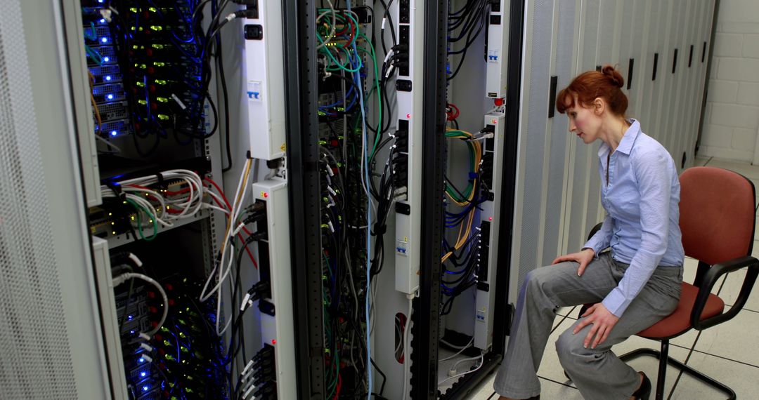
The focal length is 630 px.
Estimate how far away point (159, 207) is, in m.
1.75
